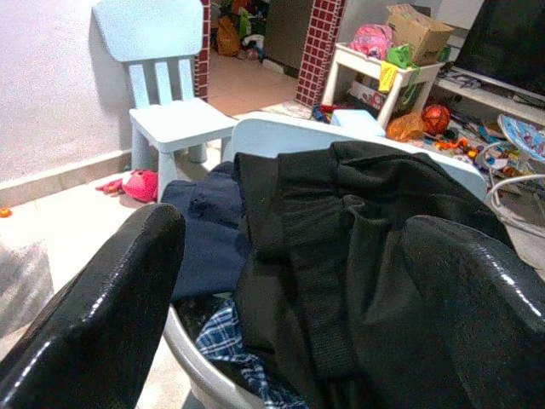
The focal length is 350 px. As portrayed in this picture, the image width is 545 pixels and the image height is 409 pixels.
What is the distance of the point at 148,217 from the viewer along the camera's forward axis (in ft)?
0.279

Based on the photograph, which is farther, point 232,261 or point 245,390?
point 232,261

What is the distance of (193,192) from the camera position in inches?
14.37

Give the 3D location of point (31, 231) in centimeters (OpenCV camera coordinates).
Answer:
(-78.4, 9.1, 110.5)

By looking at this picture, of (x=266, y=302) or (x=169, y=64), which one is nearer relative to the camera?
(x=266, y=302)

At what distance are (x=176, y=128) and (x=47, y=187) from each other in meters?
0.509

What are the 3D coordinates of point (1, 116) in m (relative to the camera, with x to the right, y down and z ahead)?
(-0.814, -0.259, 1.026)

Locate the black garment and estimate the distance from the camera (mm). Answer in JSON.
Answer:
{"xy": [357, 256], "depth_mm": 252}

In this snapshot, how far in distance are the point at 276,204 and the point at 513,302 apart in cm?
26.0

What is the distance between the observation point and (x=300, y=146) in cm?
51.0

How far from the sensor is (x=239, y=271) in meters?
0.311

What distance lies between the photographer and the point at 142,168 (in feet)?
4.399

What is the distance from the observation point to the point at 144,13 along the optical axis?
111.6 centimetres

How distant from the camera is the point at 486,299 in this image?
0.066 meters

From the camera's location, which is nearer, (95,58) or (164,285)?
(164,285)

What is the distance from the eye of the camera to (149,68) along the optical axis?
122.9 centimetres

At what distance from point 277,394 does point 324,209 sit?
0.470 ft

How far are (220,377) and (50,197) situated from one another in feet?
4.090
